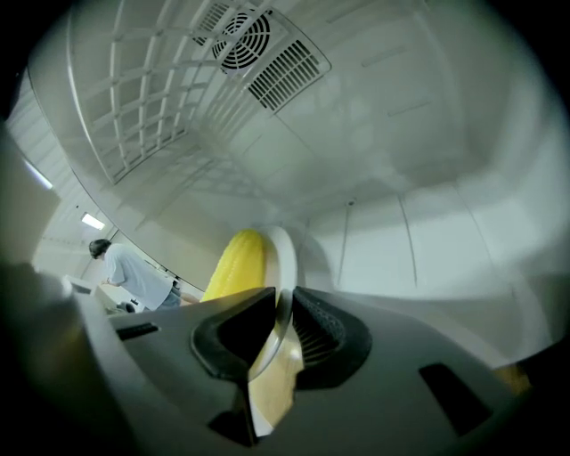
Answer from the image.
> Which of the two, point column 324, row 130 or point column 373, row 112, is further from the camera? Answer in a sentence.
Point column 324, row 130 is farther.
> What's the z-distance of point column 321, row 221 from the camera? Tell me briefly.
About 18.8 cm.
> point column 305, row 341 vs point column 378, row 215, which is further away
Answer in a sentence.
Point column 378, row 215 is the more distant one.
